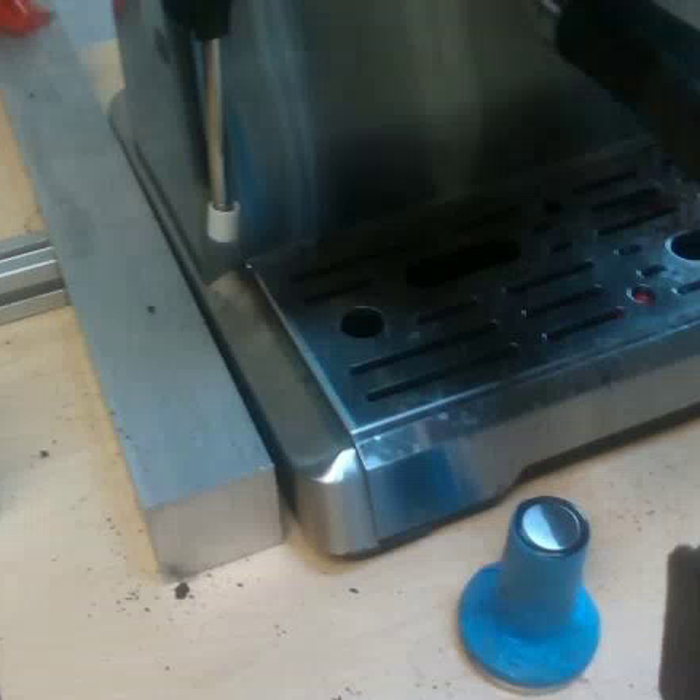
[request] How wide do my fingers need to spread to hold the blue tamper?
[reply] 45 millimetres
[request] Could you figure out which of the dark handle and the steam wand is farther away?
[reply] The steam wand
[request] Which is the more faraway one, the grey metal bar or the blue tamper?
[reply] The grey metal bar
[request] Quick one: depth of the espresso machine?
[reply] 420 millimetres
